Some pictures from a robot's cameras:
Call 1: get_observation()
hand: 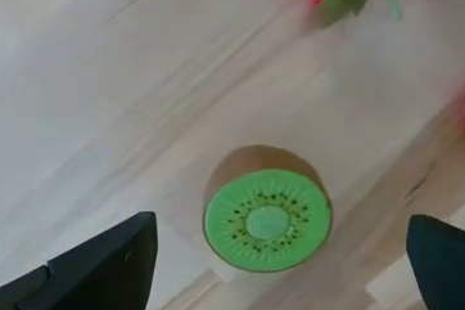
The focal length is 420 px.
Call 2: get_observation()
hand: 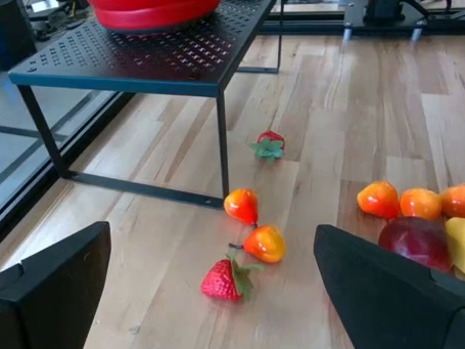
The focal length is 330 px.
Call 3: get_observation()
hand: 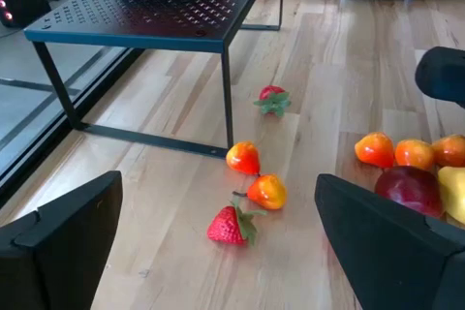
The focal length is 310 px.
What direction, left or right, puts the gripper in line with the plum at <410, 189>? right
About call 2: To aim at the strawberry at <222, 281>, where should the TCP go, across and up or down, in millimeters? right: 17, down: 99
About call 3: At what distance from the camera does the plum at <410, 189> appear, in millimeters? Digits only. 239
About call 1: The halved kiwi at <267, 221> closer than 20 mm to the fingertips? No
